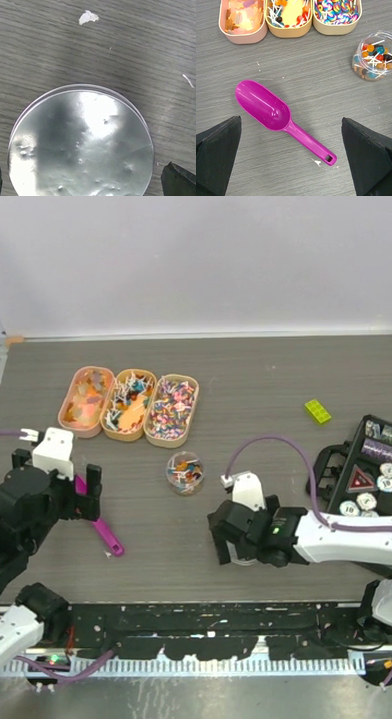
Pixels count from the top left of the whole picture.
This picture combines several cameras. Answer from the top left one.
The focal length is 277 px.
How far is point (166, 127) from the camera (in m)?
0.162
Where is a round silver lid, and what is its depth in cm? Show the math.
Position in the image: (81, 156)
Endpoints: (8, 155), (154, 155)
Size in the image = 154 - 8 = 146 px
Actual size: about 7.3 cm
Depth = focal length * actual size / size in the image = 277 * 7.3 / 146 = 13.8 cm
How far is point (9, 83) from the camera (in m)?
0.153
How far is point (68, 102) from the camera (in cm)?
13.1
